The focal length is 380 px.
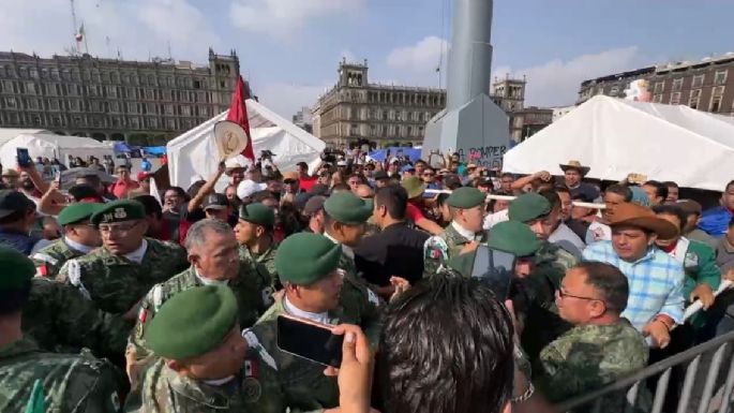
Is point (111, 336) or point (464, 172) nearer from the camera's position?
point (111, 336)

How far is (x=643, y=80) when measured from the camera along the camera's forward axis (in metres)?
9.33

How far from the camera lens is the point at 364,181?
5898mm

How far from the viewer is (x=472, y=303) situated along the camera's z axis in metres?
0.94

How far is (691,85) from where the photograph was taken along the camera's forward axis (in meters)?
68.4

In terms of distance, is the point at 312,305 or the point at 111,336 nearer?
the point at 312,305

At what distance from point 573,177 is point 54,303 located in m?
6.14

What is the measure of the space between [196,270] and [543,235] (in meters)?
2.55

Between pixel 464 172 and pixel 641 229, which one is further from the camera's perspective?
pixel 464 172

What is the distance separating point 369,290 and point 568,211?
3.15 meters

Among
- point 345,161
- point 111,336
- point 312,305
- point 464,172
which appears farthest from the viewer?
point 345,161

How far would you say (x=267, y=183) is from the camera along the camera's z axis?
6.62 meters

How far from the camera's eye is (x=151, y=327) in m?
1.21

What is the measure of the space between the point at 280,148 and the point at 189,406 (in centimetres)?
929

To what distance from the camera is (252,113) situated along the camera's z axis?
10.5 meters

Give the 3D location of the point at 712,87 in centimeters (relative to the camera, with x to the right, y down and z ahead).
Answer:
(5956, -2053, 6500)

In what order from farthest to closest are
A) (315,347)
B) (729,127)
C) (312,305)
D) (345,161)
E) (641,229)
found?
(345,161)
(729,127)
(641,229)
(312,305)
(315,347)

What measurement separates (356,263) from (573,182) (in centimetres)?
432

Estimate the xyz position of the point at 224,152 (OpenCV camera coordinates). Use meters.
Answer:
(-2.24, -0.84, 5.91)

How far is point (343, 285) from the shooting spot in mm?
2125

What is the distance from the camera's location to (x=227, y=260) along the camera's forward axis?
7.23 feet

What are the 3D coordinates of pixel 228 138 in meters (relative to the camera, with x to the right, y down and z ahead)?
(-2.26, -1.10, 6.15)

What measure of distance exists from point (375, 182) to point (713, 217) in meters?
4.61
